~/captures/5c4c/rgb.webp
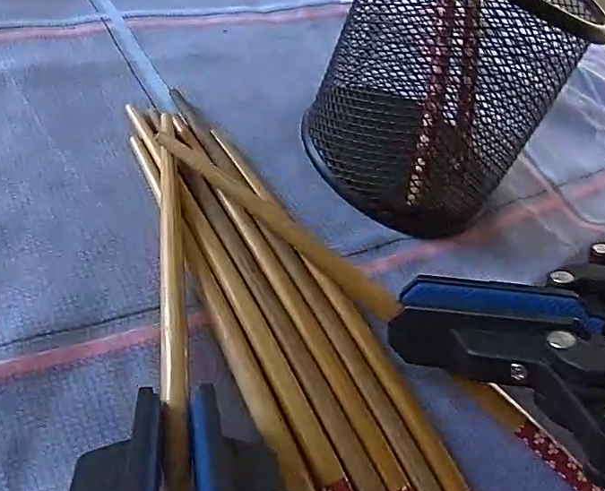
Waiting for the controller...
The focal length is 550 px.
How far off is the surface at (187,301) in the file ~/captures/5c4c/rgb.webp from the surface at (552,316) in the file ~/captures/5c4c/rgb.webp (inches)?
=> 4.0 in
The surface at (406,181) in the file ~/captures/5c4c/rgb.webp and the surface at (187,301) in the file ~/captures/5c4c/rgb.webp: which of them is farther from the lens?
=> the surface at (406,181) in the file ~/captures/5c4c/rgb.webp
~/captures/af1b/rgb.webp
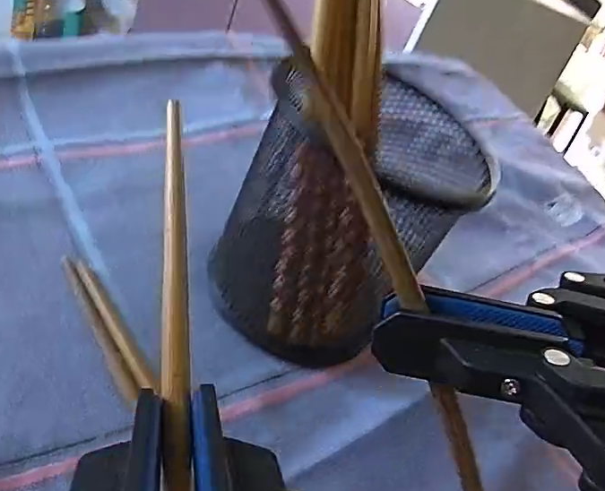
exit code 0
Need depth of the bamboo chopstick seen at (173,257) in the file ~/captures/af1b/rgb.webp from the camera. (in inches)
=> 6.0 in
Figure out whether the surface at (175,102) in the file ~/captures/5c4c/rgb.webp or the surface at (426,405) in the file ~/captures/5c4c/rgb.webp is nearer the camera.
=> the surface at (426,405) in the file ~/captures/5c4c/rgb.webp
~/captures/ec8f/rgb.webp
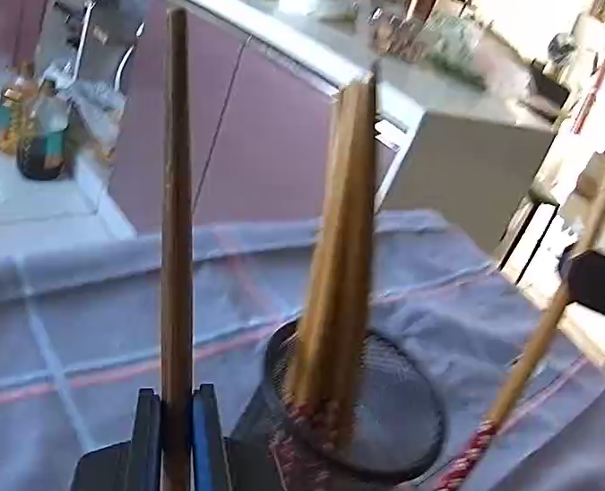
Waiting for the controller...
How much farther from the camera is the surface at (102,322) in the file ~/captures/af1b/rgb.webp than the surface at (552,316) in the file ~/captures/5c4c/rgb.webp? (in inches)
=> 2.4 in
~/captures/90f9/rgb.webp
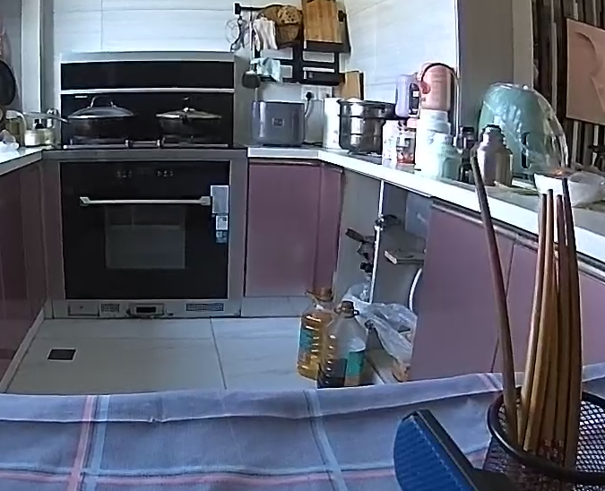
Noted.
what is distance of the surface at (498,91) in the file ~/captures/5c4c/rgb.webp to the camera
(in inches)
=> 6.4 in
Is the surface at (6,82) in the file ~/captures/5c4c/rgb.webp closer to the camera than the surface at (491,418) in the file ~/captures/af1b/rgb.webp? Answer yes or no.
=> yes
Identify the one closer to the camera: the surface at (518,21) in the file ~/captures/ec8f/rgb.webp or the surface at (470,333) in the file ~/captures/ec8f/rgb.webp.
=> the surface at (470,333) in the file ~/captures/ec8f/rgb.webp
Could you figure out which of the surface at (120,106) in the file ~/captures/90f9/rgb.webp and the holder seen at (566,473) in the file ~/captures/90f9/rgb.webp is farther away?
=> the surface at (120,106) in the file ~/captures/90f9/rgb.webp
